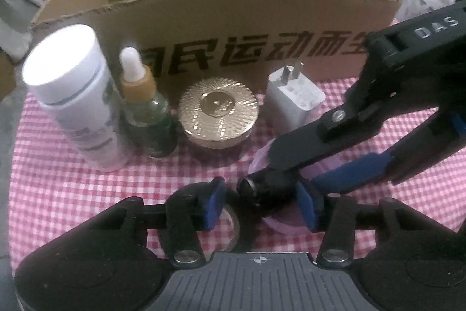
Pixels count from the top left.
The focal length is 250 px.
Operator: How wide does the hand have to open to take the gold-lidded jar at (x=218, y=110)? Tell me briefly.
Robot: roughly 55 mm
